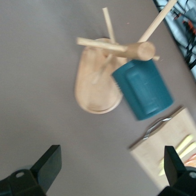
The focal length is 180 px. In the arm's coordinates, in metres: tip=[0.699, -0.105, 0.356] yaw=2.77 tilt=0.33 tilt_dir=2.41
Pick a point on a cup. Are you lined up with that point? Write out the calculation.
Cup: pixel (142, 89)
Spot straight below the gripper: (81, 88)
Error right in the picture: about 0.072 m
Error up in the picture: about 0.040 m
Picture right, in the arm's axes = (cos(yaw), sin(yaw)) = (cos(2.77), sin(2.77)) = (-0.932, 0.363)
Picture up, in the arm's axes = (-sin(yaw), cos(yaw)) = (-0.363, -0.932)
Move = error right * picture right + error up * picture up = 0.072 * (-0.932, 0.363) + 0.040 * (-0.363, -0.932) = (-0.082, -0.011) m
New position = tip + move = (0.699, -0.105) + (-0.082, -0.011) = (0.617, -0.116) m
Length of the move = sqrt((-0.082)^2 + (-0.011)^2) = 0.083 m
Lined up (within 0.02 m)? 0.083 >= 0.02, so no
